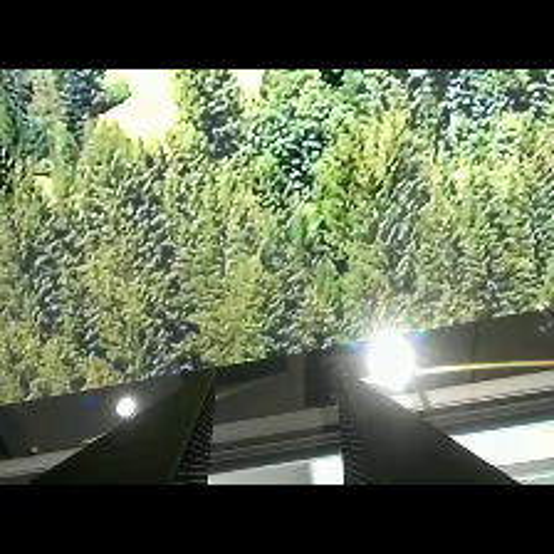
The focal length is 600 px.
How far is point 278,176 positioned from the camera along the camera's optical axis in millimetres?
292

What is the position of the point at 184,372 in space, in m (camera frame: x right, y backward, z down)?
(-0.042, -0.341, 0.049)

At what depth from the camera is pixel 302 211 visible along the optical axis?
0.974ft

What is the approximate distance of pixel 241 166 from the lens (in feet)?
0.960

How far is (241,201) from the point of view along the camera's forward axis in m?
0.299

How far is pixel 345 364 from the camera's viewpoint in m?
0.333

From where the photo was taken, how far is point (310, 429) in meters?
0.349

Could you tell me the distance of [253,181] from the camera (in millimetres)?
294

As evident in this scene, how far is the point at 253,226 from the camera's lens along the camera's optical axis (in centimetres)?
30.3

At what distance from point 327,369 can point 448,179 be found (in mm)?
123

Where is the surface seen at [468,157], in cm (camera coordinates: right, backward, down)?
(9.9, -27.8, -6.1)

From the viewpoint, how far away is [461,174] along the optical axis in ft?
0.924

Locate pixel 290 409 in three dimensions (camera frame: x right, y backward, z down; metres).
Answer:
(0.019, -0.347, 0.072)
